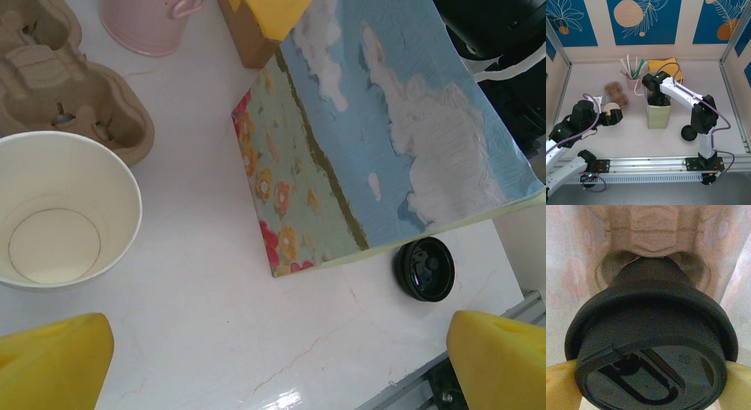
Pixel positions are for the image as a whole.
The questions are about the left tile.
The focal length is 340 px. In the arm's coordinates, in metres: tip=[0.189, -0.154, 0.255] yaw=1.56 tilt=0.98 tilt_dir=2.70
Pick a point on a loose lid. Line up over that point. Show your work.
Loose lid: at (424, 269)
Going straight down, the gripper lands at: (129, 343)
Error right in the picture ≈ 0.382 m
Error up in the picture ≈ 0.099 m
Picture right, in the arm's axes = (cos(yaw), sin(yaw)) = (cos(1.56), sin(1.56)) = (0.011, 1.000)
Picture up, in the arm's axes = (-sin(yaw), cos(yaw)) = (-1.000, 0.011)
Move = error right × picture right + error up × picture up = 0.382 × (0.011, 1.000) + 0.099 × (-1.000, 0.011) = (-0.095, 0.383) m
Target = tip + move = (0.189, -0.154) + (-0.095, 0.383) = (0.094, 0.229) m
Length of the move = √((-0.095)² + 0.383²) = 0.395 m
Already lined up (within 0.02 m)? 0.395 ≥ 0.02, so no
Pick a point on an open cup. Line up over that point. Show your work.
Open cup: at (60, 213)
Going straight down, the gripper lands at: (129, 343)
Error right in the picture ≈ -0.072 m
Error up in the picture ≈ 0.096 m
Picture right, in the arm's axes = (cos(yaw), sin(yaw)) = (cos(1.56), sin(1.56)) = (0.011, 1.000)
Picture up, in the arm's axes = (-sin(yaw), cos(yaw)) = (-1.000, 0.011)
Move = error right × picture right + error up × picture up = -0.072 × (0.011, 1.000) + 0.096 × (-1.000, 0.011) = (-0.097, -0.071) m
Target = tip + move = (0.189, -0.154) + (-0.097, -0.071) = (0.092, -0.225) m
Length of the move = √((-0.097)² + (-0.071)²) = 0.120 m
Already lined up (within 0.02 m)? 0.120 ≥ 0.02, so no
